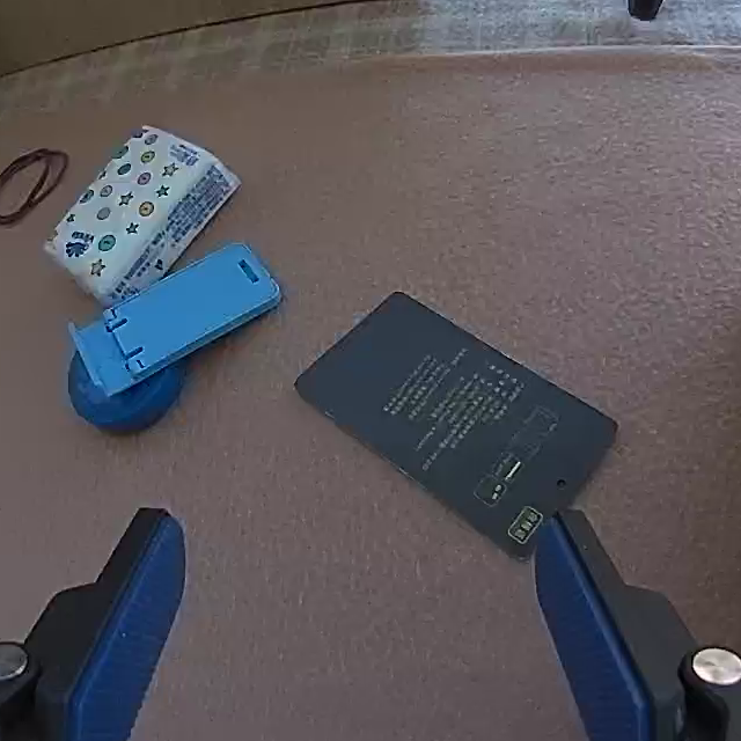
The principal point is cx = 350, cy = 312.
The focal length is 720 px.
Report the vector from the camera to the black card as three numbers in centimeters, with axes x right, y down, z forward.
(3.0, 2.3, 22.4)
